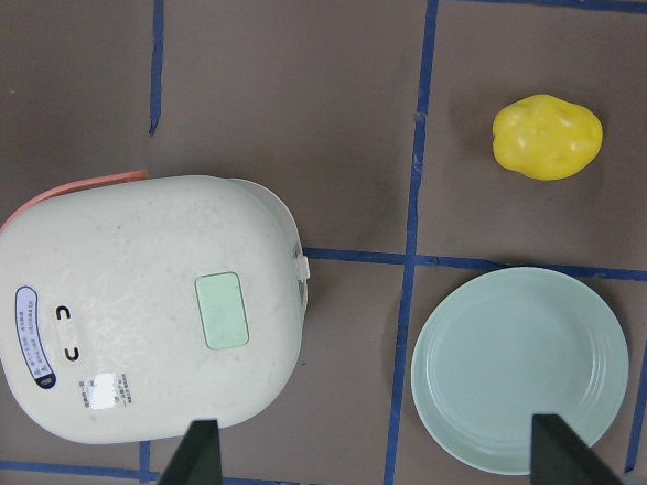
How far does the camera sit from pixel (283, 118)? 466 mm
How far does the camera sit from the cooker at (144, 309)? 302 mm
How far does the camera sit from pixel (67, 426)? 319 mm
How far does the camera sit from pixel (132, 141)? 475 mm
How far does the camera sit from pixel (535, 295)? 465 mm
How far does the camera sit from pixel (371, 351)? 491 mm
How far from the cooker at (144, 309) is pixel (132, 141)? 229 mm
